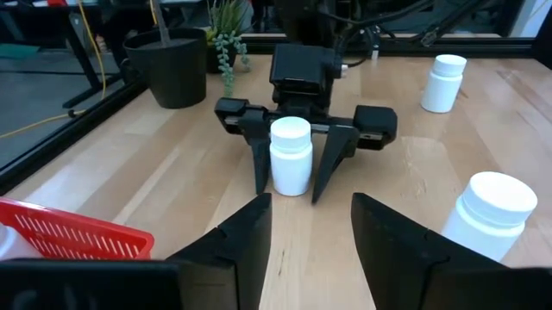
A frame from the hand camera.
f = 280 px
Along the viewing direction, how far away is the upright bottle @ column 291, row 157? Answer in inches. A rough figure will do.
10 inches
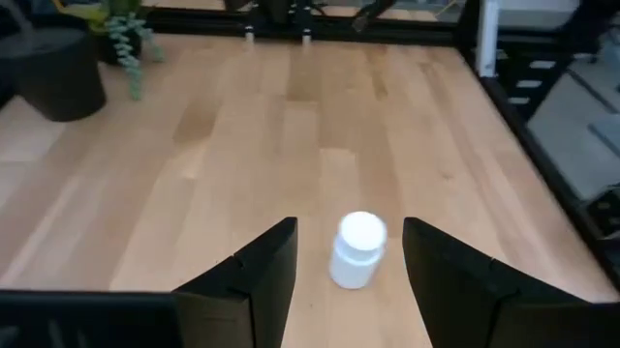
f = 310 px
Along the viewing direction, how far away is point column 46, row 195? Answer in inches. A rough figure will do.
13 inches
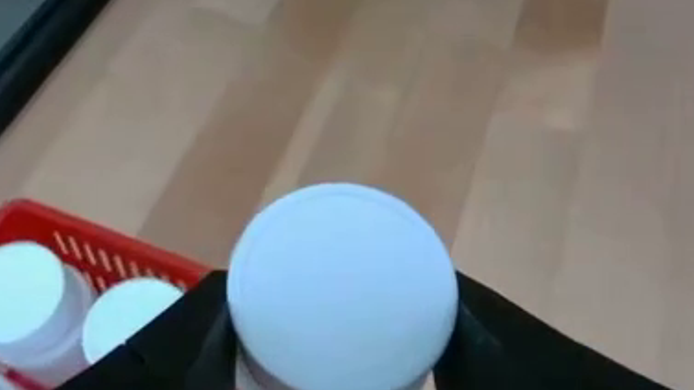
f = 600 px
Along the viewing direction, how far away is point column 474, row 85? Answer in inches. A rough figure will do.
13 inches
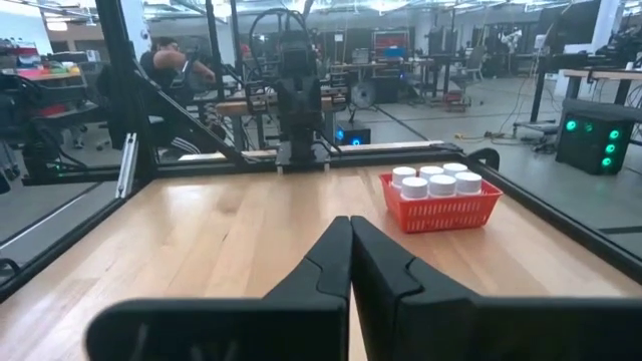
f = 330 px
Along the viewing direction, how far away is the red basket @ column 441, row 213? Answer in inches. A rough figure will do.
18 inches
